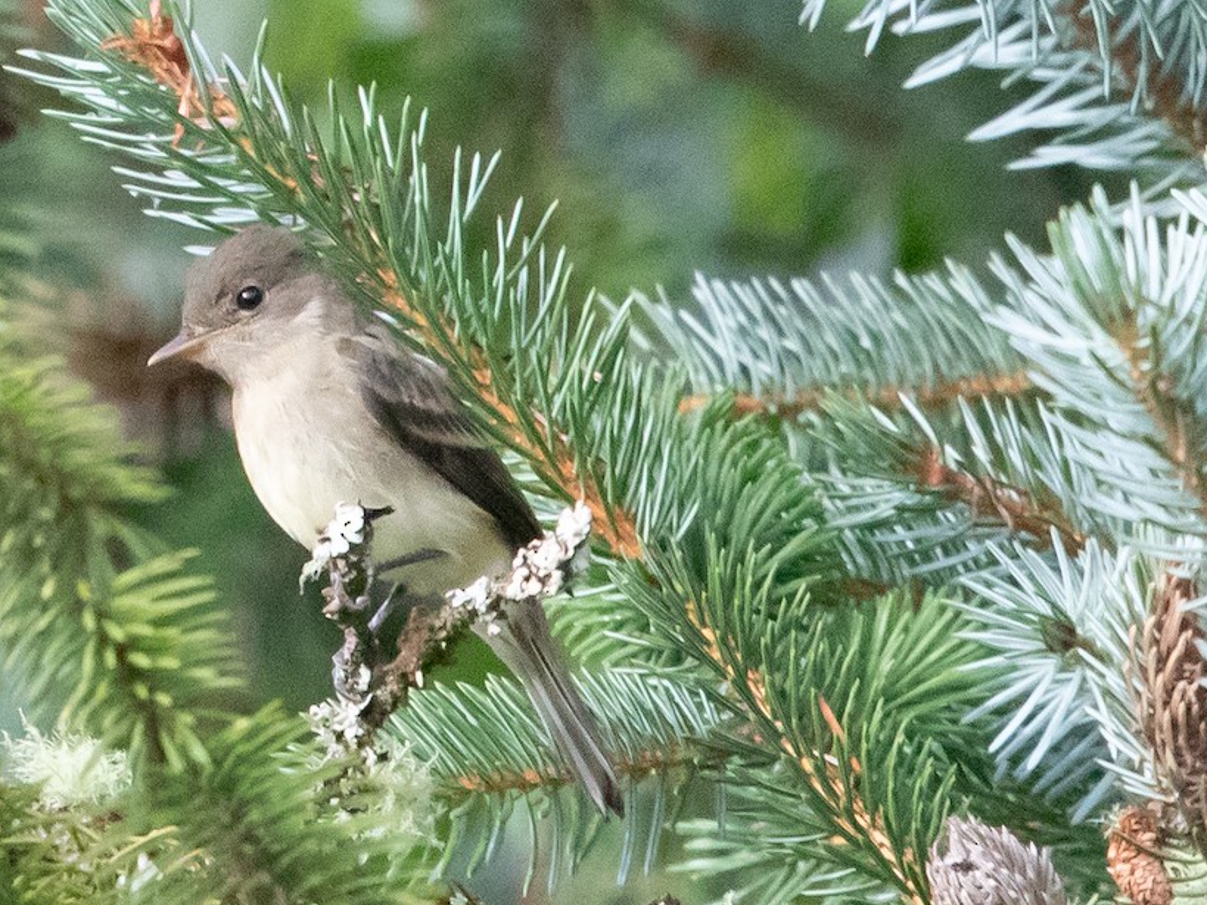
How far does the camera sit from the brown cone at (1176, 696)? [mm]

557 millimeters

